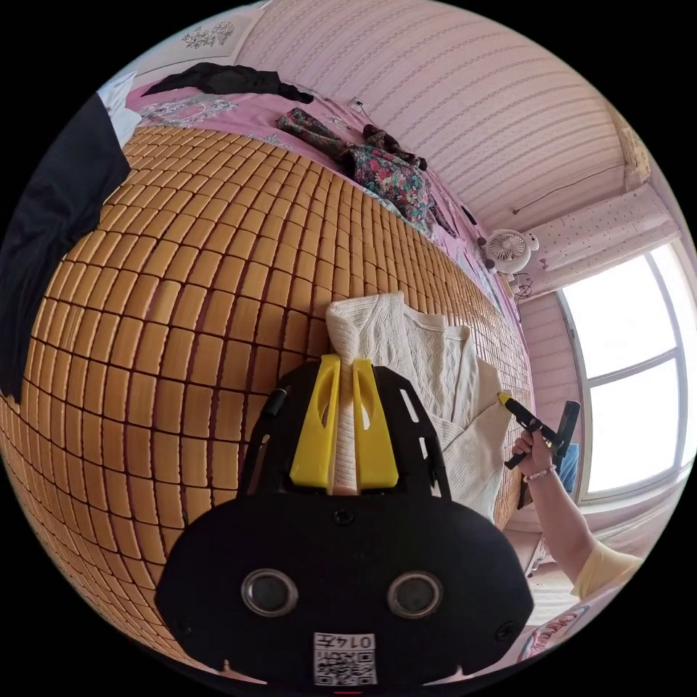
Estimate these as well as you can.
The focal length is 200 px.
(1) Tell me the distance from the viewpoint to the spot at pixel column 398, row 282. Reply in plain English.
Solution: Maybe 31.8cm.
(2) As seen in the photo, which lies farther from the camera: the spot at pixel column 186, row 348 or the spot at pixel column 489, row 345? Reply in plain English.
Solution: I think the spot at pixel column 489, row 345.
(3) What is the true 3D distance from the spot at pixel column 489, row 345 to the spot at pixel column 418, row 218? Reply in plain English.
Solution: Roughly 41.4cm in a straight line.
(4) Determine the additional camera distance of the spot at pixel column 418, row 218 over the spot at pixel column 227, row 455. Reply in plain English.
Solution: It's 30.4cm deeper.
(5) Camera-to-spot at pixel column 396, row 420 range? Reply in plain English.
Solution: Close to 8.2cm.
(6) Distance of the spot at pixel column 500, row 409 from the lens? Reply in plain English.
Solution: Roughly 37.8cm.
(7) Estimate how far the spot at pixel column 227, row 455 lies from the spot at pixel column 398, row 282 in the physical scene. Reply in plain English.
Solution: Roughly 32.2cm.
